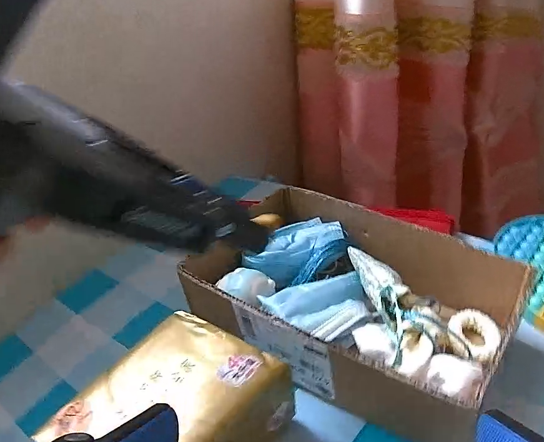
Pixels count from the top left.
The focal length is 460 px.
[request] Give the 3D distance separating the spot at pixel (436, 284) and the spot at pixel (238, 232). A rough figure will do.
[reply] around 230 millimeters
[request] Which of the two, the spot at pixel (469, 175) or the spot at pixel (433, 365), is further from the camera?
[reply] the spot at pixel (469, 175)
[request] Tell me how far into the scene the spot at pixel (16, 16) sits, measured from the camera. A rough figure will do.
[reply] around 110 millimeters
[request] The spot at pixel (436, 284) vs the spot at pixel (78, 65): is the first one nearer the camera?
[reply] yes
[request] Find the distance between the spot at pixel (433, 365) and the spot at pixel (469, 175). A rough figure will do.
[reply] around 537 millimeters
